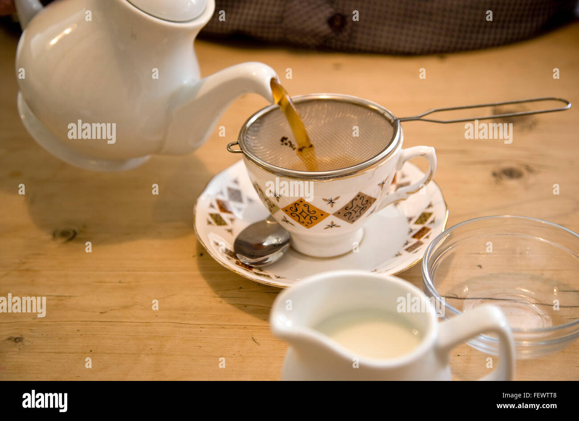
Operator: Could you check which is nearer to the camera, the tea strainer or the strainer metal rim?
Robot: The strainer metal rim.
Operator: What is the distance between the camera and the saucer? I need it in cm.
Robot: 42.6 centimetres.
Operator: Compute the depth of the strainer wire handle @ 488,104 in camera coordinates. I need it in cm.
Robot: 41.6 centimetres.
